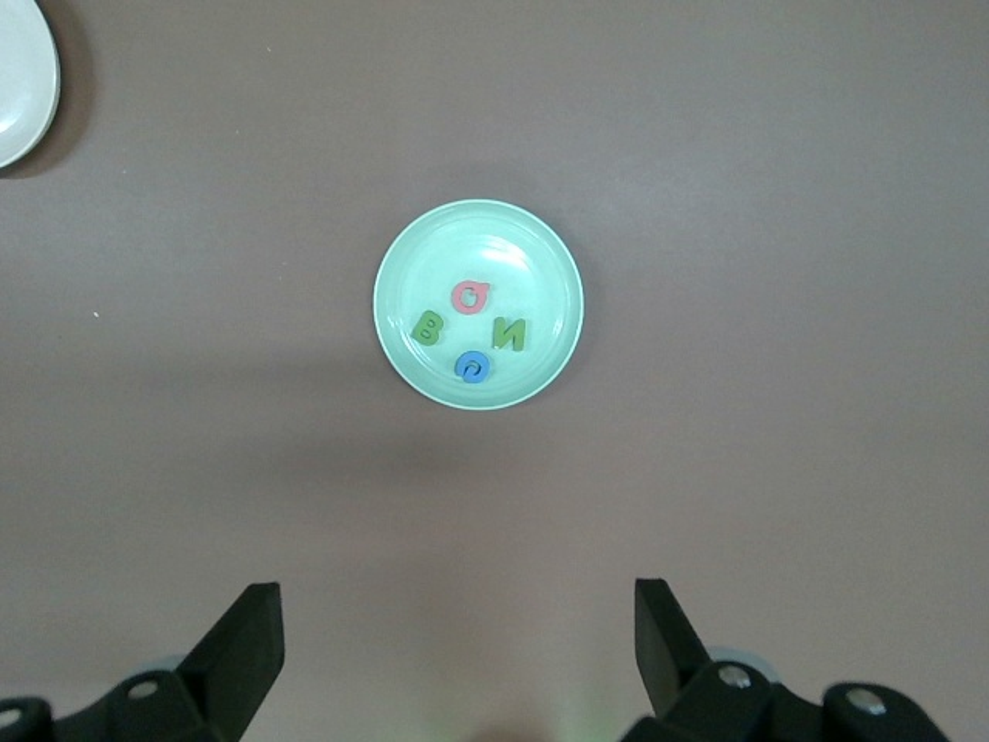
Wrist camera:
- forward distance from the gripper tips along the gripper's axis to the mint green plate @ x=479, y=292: 16.9 in.
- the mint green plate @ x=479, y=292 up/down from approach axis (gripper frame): 3.5 in up.
